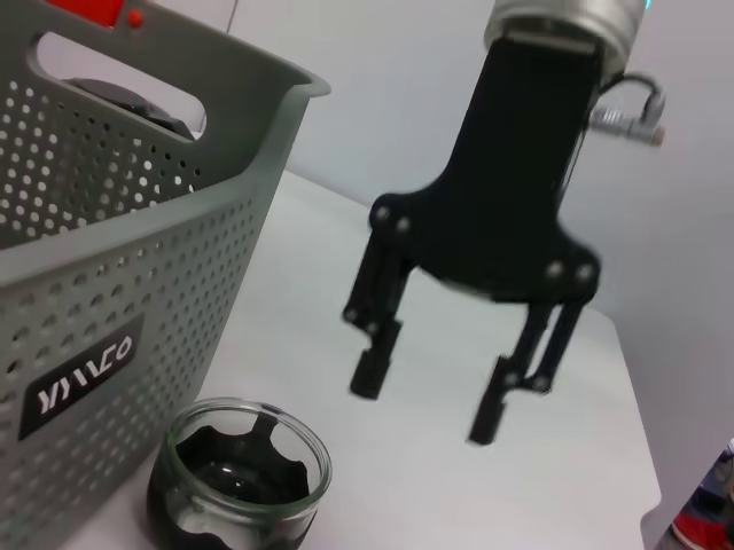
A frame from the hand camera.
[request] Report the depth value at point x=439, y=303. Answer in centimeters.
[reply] Roughly 66.8 centimeters.
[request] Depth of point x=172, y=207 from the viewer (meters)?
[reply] Its depth is about 0.224 meters.
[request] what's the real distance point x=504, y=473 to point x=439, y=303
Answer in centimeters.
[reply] 24.3 centimeters
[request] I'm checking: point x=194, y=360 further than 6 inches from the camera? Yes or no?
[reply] Yes.
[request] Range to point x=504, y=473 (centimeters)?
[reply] Around 44.8 centimeters.
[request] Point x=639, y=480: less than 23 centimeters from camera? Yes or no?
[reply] No.
